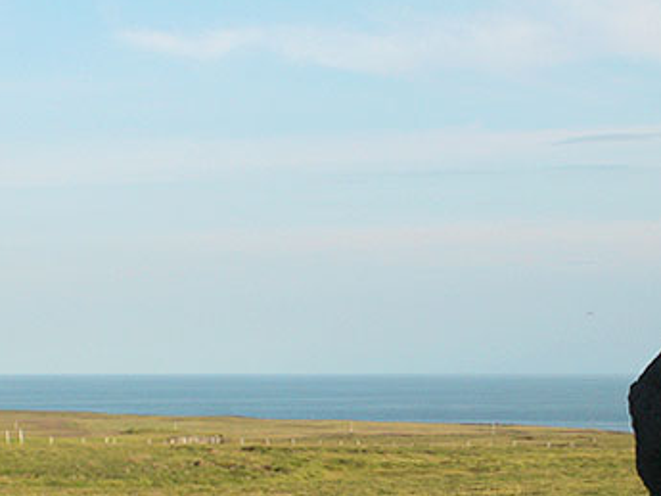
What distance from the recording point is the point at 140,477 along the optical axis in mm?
42667

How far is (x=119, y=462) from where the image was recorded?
47.0m

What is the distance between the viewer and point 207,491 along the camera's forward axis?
125ft

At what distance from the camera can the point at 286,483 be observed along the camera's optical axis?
40.2 meters

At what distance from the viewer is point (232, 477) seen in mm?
42219

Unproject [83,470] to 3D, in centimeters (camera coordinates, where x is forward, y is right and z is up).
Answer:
(4488, -817, -744)

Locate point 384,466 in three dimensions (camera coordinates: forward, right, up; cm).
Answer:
(4765, 194, -794)

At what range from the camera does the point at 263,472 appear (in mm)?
44185

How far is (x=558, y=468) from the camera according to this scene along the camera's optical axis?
46.5 m

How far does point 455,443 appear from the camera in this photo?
68.7 metres

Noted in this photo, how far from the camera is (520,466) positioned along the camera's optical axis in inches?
1859

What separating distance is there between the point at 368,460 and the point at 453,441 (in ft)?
78.9

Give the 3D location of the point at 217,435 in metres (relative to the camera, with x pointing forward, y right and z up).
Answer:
(79.12, -6.64, -11.18)
